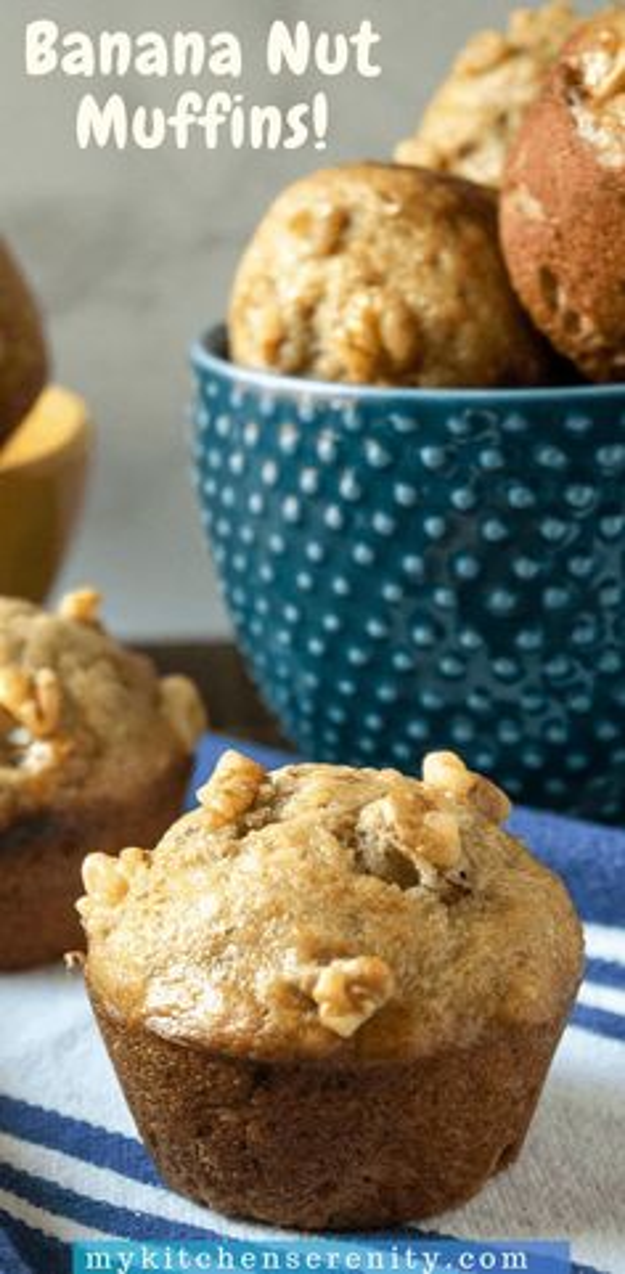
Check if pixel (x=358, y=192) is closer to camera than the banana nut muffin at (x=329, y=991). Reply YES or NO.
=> NO
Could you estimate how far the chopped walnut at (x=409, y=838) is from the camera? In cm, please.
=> about 46.6 cm
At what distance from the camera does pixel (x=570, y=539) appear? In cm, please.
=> about 58.1 cm
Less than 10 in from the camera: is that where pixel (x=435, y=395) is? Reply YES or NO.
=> NO
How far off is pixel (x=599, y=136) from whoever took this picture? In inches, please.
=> about 21.3 in
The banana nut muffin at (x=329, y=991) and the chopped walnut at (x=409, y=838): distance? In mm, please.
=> about 33 mm
